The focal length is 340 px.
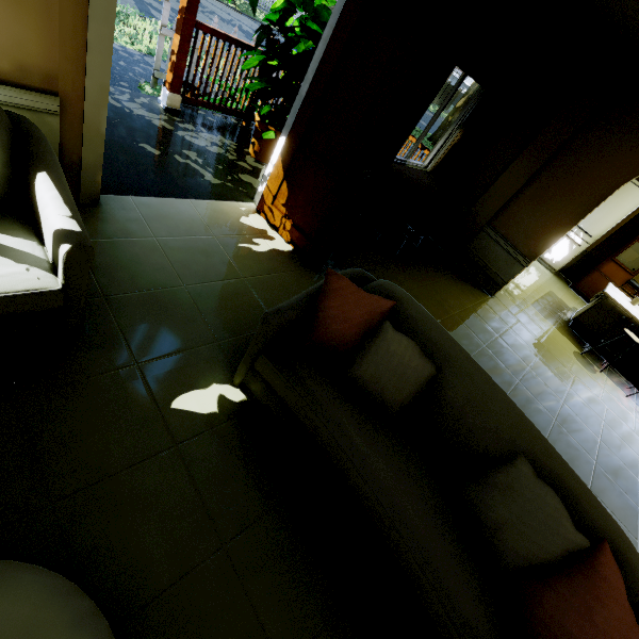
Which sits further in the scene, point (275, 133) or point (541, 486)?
point (275, 133)

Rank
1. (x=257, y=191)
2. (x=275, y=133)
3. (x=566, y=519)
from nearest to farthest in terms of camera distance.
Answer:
(x=566, y=519) → (x=257, y=191) → (x=275, y=133)

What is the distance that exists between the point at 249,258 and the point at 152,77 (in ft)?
14.6

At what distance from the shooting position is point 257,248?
3.05m

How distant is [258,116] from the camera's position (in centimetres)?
397

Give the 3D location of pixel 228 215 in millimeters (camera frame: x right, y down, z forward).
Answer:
(-863, -978, 3167)

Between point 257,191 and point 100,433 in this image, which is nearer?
point 100,433

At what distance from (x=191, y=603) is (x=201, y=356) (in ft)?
3.83

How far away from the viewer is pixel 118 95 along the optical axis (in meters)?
3.62

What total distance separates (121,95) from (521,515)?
4.98 m

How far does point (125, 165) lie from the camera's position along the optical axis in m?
2.89

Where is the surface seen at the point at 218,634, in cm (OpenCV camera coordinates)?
(-39, 121, 131)

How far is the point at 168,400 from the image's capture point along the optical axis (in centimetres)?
179

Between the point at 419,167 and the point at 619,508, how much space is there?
4393mm

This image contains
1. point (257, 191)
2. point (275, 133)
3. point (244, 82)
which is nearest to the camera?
point (257, 191)

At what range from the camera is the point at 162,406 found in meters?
1.75

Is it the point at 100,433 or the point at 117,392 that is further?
the point at 117,392

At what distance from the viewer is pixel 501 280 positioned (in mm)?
5029

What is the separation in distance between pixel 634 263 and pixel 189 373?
9516mm

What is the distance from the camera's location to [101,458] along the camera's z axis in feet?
4.86

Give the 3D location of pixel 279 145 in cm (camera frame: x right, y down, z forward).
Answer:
(-38, -163, 316)

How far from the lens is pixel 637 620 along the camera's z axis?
4.67ft

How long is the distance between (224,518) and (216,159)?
140 inches
